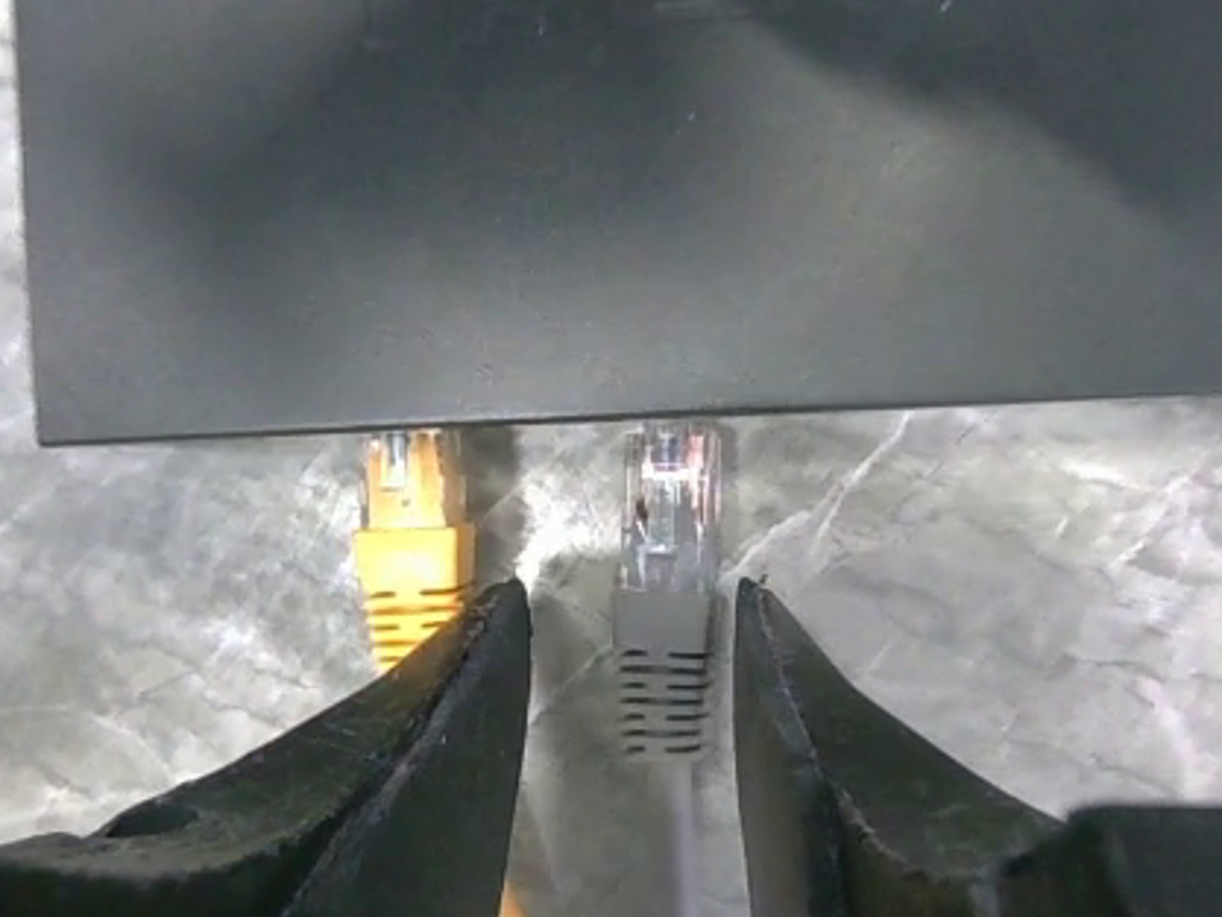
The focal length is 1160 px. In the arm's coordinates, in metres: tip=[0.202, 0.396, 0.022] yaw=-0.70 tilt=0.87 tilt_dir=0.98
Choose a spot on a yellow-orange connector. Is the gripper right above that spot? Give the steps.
Yellow-orange connector: pixel (414, 552)
Spot straight below the gripper: (629, 614)
Error right in the image ≈ -0.026 m
Error up in the image ≈ 0.008 m
Image right, in the arm's axes = (cos(yaw), sin(yaw)) = (cos(-0.70), sin(-0.70)) = (0.765, -0.644)
Image up, in the arm's axes = (-sin(yaw), cos(yaw)) = (0.644, 0.765)
Move = error right × image right + error up × image up = -0.026 × (0.765, -0.644) + 0.008 × (0.644, 0.765) = (-0.015, 0.023) m
Goal = tip + move = (0.202, 0.396) + (-0.015, 0.023) = (0.187, 0.419) m
Length of the move = √((-0.015)² + 0.023²) = 0.027 m
Lined up (within 0.02 m)? 0.027 ≥ 0.02, so no
